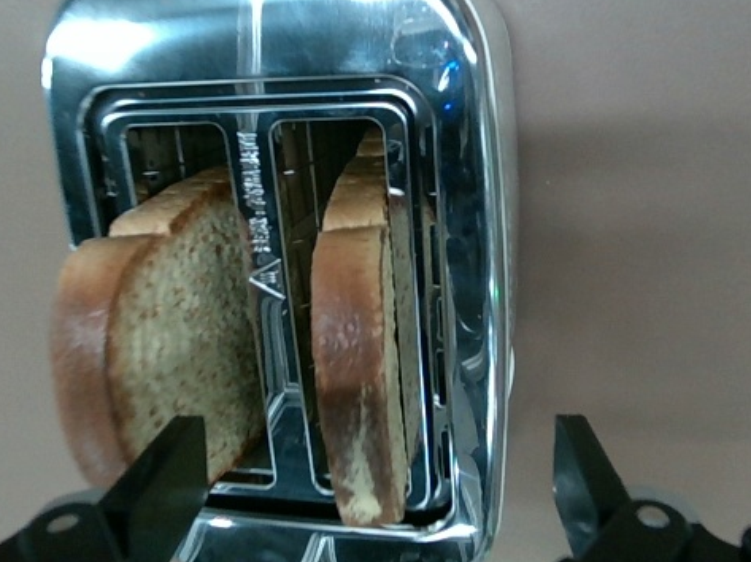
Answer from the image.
Question: How far away from the viewer does the bread slice at (154, 311) sit?
Answer: The scene depth at the bread slice at (154, 311) is 18.9 cm.

Question: In the camera on the hand, the bread slice at (154, 311) is how much up or down from the gripper center line?
Answer: The TCP, moving up or down in the tool frame to center on the bread slice at (154, 311), needs to go 2.4 cm up.

Question: How far is the bread slice at (154, 311) displaced sideways from the gripper fingers?
Answer: The off-center distance of the bread slice at (154, 311) from the gripper centerline is 7.1 cm left.

